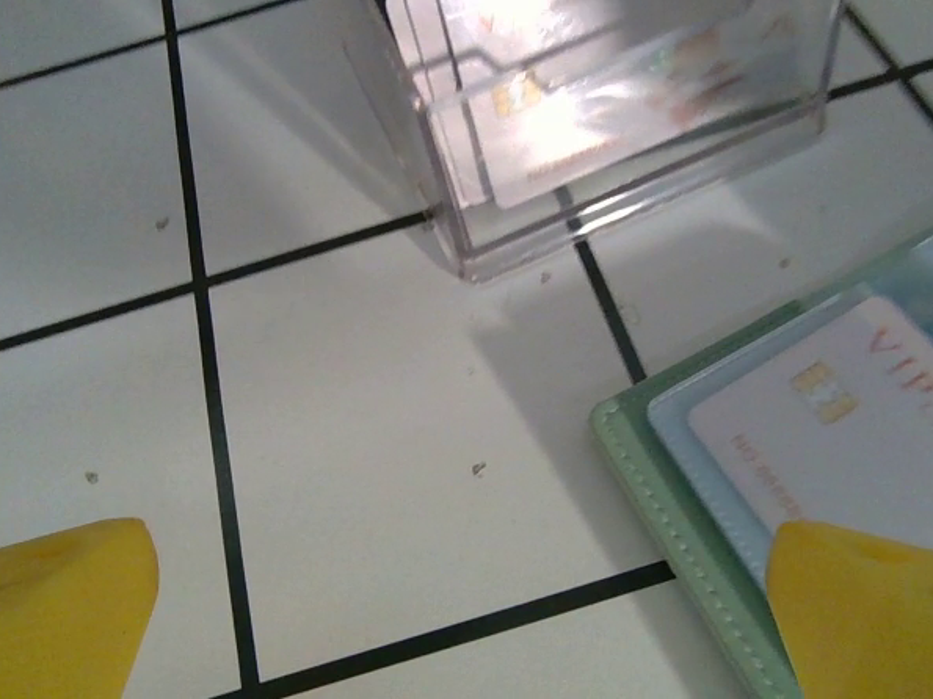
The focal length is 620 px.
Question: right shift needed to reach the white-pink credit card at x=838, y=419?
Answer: Yes.

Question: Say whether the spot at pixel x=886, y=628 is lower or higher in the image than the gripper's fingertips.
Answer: Lower.

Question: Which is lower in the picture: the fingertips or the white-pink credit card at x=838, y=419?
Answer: The fingertips.

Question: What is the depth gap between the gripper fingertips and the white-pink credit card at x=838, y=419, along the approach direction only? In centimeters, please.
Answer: 3.5 cm.

